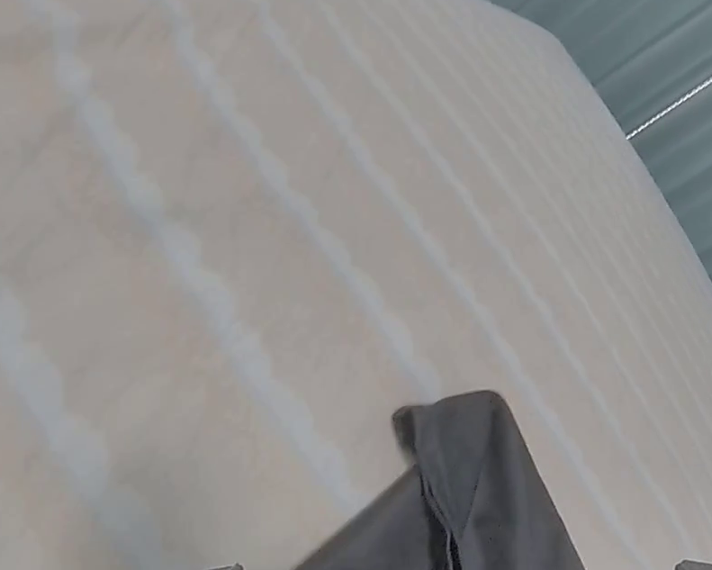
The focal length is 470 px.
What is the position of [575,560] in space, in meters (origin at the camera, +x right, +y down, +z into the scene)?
(0.124, 0.162, 0.223)

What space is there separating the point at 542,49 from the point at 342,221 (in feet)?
2.84

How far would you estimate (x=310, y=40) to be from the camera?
34.9cm

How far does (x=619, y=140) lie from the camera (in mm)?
925

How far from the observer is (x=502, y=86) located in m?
0.57

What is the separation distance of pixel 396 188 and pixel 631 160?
850 millimetres

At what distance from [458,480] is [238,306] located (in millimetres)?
131

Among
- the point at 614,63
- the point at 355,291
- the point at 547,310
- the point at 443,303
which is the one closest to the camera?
the point at 355,291

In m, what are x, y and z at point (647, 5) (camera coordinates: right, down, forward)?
(0.781, -0.839, 1.079)

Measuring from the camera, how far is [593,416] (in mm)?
321

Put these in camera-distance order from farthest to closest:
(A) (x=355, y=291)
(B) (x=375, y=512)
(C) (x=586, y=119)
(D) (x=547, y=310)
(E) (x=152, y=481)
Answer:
(C) (x=586, y=119)
(D) (x=547, y=310)
(A) (x=355, y=291)
(B) (x=375, y=512)
(E) (x=152, y=481)

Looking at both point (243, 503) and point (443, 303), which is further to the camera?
point (443, 303)

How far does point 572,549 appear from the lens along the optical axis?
22.5 cm

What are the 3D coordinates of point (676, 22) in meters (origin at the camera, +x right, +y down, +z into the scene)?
(0.850, -0.781, 1.039)

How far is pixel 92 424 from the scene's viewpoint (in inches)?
5.91

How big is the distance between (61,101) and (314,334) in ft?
0.54

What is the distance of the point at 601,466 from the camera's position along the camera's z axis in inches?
11.67

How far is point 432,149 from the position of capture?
371 millimetres

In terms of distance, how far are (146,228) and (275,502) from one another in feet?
0.41

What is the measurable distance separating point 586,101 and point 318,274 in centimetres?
91.4

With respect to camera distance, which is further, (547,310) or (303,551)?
(547,310)

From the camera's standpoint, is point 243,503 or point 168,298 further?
point 168,298

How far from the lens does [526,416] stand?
0.901ft
